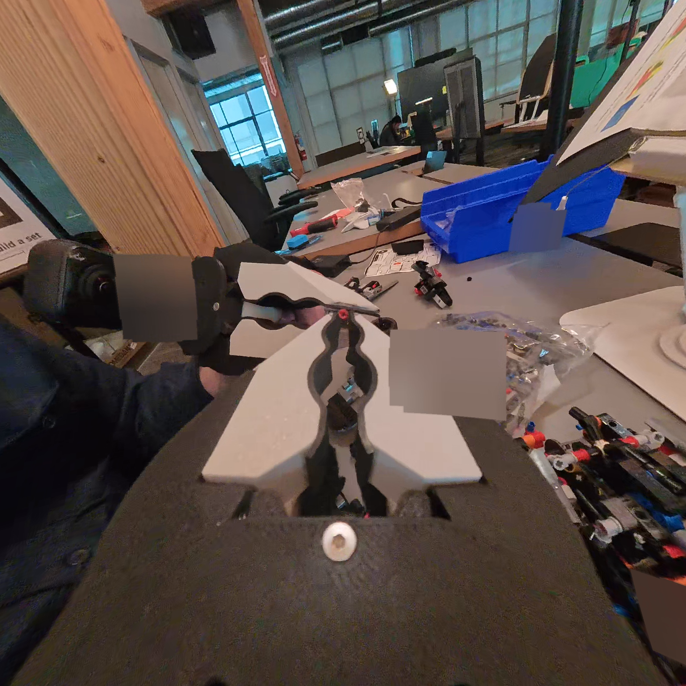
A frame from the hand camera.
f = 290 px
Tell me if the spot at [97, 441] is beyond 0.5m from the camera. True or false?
False.

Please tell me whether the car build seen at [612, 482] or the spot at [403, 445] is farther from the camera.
The car build seen at [612, 482].

